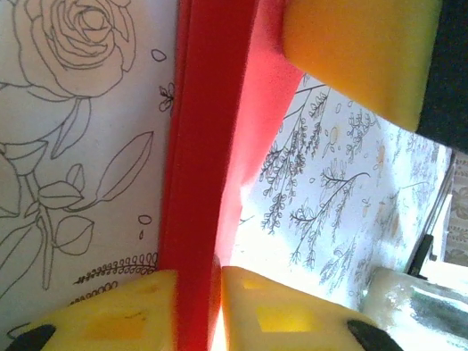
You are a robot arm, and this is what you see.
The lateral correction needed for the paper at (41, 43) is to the left.
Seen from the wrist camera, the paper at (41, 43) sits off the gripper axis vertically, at 6.3 cm up.
